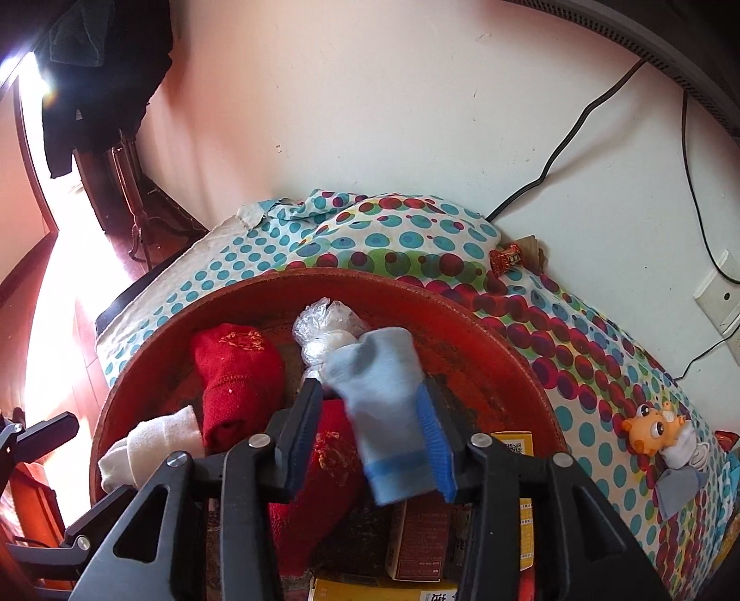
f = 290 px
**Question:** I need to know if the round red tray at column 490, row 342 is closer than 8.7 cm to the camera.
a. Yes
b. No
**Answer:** b.

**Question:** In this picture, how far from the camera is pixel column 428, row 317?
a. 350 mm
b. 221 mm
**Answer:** b.

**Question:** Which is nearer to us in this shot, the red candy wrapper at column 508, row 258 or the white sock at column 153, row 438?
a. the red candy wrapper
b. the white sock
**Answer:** b.

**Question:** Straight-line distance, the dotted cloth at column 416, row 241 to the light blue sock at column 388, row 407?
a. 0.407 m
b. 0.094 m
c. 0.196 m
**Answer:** c.

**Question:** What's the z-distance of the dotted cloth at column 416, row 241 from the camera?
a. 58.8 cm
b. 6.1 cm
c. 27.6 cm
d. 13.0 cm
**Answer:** c.

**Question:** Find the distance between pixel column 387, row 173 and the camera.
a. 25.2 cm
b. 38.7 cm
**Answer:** b.

